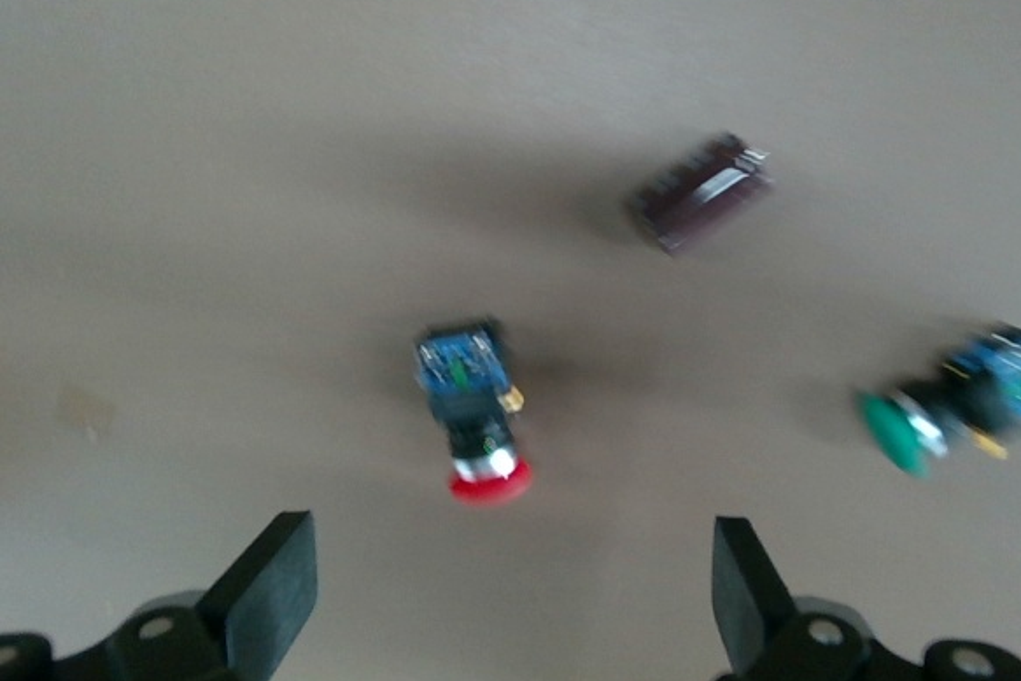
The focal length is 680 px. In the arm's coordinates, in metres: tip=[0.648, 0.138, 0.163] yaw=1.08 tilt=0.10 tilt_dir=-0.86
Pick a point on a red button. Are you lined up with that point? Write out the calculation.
Red button: at (471, 407)
Going straight down, the gripper lands at: (550, 340)
Offset right in the picture ≈ -0.034 m
Offset up in the picture ≈ -0.021 m
Picture right, in the arm's axes = (cos(yaw), sin(yaw)) = (cos(1.08), sin(1.08)) = (0.471, 0.882)
Picture up, in the arm's axes = (-sin(yaw), cos(yaw)) = (-0.882, 0.471)
Move = offset right · picture right + offset up · picture up = -0.034 · (0.471, 0.882) + (-0.021) · (-0.882, 0.471) = (0.003, -0.040) m
New position = tip + move = (0.648, 0.138) + (0.003, -0.040) = (0.651, 0.098) m
Distance to move = √(0.003² + (-0.040)²) = 0.040 m
Lined up (within 0.02 m)? 0.040 ≥ 0.02, so no
